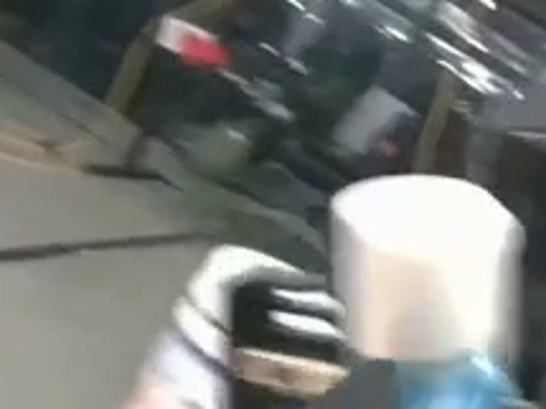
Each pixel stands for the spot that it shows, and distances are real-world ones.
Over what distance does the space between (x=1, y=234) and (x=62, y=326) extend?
63.8cm

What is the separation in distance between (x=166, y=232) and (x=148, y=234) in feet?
0.489

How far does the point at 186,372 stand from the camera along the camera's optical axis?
20.54 inches

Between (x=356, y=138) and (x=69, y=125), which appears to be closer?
(x=356, y=138)

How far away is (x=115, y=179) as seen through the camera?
15.680 ft

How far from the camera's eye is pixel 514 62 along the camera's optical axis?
4407 mm

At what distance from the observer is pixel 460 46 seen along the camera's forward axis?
4.479 metres

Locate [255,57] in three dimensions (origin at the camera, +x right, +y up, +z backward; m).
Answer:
(-0.074, 0.812, -4.732)

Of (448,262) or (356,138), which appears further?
(356,138)

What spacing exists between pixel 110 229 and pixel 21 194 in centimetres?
39.5

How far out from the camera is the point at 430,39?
4.520 metres

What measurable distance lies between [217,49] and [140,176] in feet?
3.019

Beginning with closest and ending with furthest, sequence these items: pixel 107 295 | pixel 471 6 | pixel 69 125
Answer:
pixel 107 295 → pixel 471 6 → pixel 69 125

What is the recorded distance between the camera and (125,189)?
184.80 inches

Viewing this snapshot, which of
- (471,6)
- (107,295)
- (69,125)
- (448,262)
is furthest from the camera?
(69,125)

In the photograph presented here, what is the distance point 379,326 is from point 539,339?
0.388 ft

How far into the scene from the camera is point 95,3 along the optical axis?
5021 mm

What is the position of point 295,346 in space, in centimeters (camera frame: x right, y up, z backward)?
(0.8, -4.4, -25.5)

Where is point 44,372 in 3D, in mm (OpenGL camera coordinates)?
(-651, -496, -2589)

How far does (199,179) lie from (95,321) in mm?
1996

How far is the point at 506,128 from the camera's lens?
212mm

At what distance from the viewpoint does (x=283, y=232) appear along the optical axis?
4.834 metres

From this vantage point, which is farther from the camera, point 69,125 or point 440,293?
point 69,125
